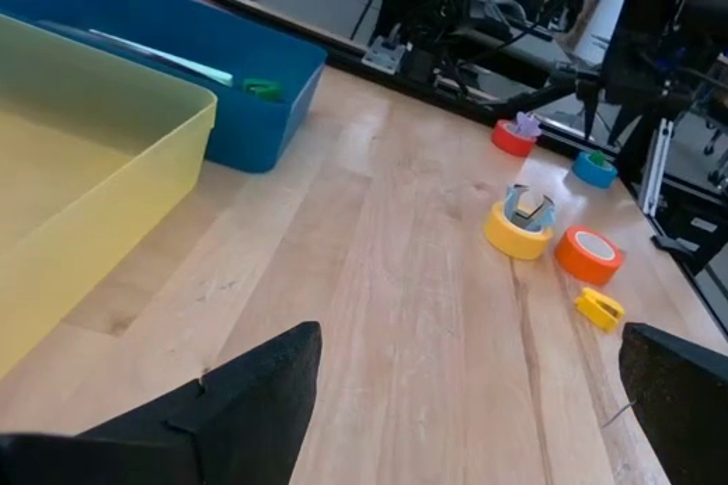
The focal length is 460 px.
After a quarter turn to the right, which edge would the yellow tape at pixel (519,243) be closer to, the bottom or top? bottom
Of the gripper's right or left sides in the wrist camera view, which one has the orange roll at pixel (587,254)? right
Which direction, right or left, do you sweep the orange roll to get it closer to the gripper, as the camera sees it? left
